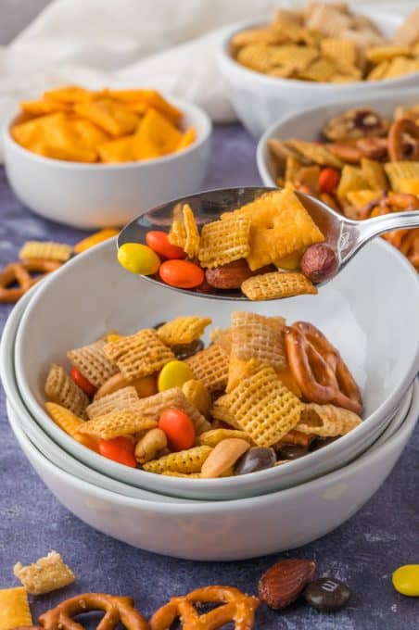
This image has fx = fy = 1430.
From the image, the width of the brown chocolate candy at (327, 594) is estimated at 17 mm.
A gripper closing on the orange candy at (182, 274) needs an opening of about 12 mm.
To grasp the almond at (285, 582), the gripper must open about 15 mm.
